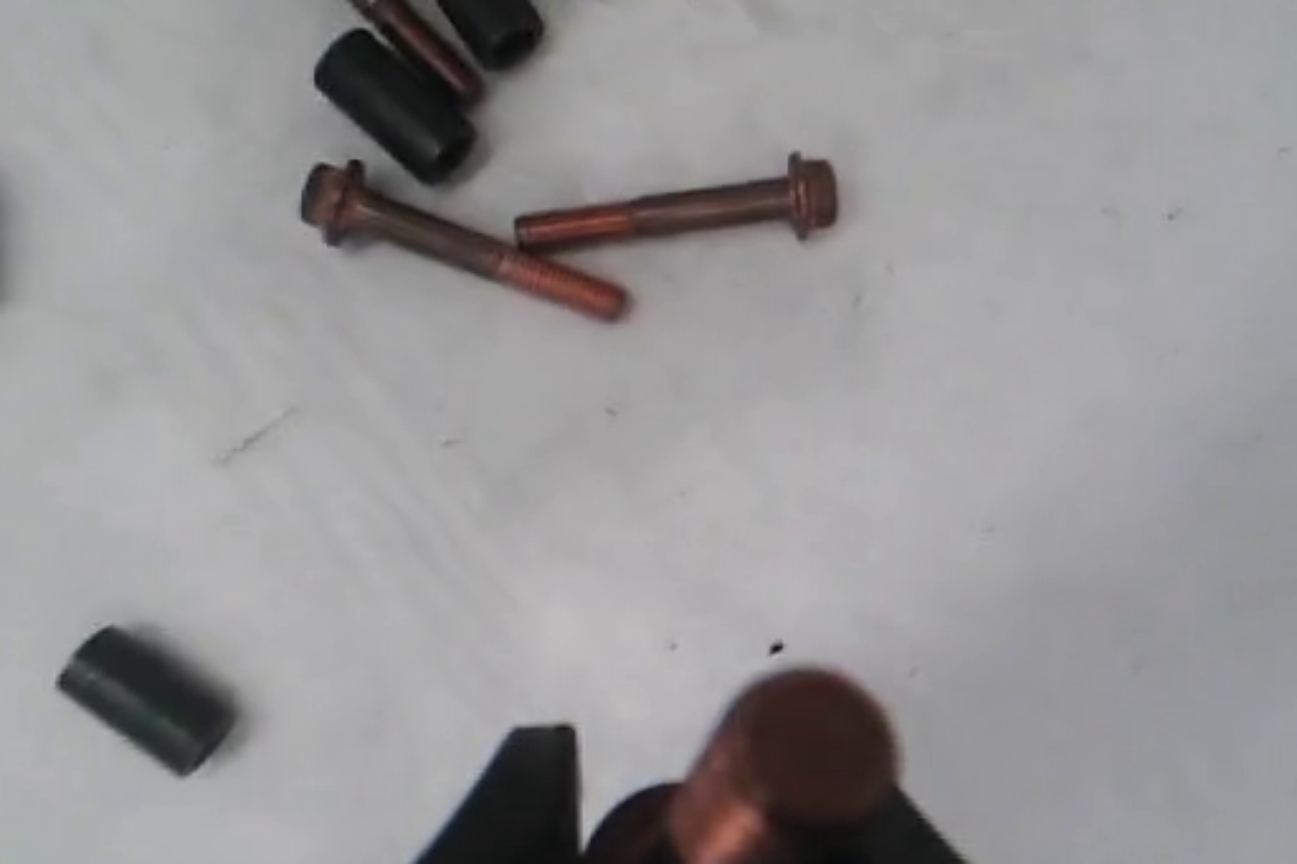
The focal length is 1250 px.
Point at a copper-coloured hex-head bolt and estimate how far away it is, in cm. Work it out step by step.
Position in the image: (804, 198)
Edge pixels: (547, 211), (838, 194)
Size in pixels = √((838 − 547)² + (211 − 194)²) = 291 px
Actual size ≈ 6.6 cm
Depth = focal length × actual size / size in pixels = 1250 × 6.6 / 291 = 28.4 cm
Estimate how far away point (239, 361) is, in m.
0.286
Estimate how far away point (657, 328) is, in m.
0.292
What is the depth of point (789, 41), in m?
0.299
